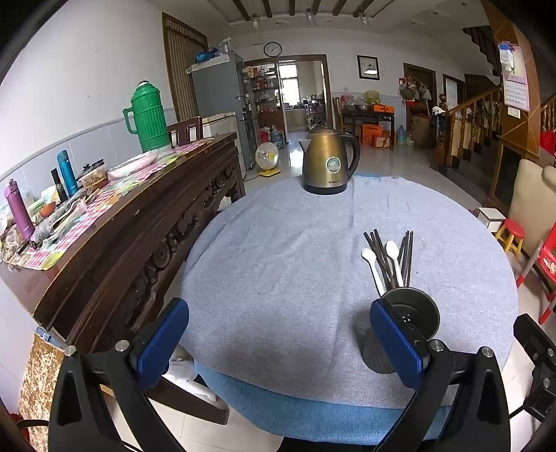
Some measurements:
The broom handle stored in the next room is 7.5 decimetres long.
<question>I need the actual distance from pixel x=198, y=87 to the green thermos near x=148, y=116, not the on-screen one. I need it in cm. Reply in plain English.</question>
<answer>Around 234.4 cm, point to point.</answer>
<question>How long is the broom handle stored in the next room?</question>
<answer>7.5 decimetres</answer>
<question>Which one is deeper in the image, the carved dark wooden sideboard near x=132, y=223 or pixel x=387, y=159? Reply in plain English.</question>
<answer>I'd go with pixel x=387, y=159.</answer>
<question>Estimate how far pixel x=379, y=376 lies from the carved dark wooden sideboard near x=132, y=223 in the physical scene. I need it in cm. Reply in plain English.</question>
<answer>About 44.3 cm.</answer>
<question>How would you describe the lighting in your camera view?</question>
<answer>Bright and fairly even</answer>
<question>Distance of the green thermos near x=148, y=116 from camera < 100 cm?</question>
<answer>yes</answer>
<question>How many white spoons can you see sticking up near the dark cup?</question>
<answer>Two</answer>
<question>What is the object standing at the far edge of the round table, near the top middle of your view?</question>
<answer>It is an electric kettle with a metallic body and a black handle.</answer>
